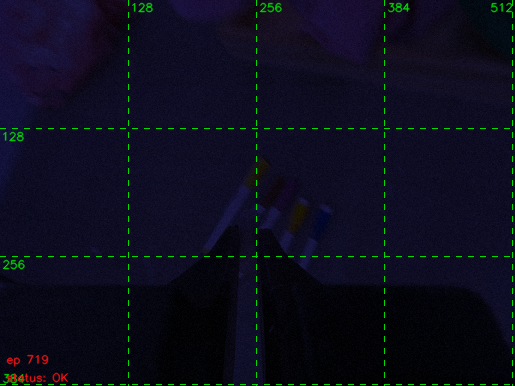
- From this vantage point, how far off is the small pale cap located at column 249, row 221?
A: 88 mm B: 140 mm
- B: 140 mm
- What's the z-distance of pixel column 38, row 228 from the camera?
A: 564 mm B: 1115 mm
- A: 564 mm
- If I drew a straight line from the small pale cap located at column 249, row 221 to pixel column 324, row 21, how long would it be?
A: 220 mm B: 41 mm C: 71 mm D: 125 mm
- A: 220 mm
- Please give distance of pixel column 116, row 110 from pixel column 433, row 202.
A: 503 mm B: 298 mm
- A: 503 mm
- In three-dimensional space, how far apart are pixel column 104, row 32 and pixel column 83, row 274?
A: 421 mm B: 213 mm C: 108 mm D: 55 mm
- A: 421 mm
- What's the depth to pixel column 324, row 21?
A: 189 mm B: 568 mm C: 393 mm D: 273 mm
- D: 273 mm
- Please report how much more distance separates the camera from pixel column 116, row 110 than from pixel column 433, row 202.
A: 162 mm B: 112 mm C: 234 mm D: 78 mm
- C: 234 mm
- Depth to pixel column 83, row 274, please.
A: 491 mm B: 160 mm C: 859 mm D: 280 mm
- A: 491 mm
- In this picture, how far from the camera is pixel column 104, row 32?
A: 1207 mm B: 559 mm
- B: 559 mm
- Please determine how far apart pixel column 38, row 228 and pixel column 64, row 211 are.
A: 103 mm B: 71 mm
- B: 71 mm
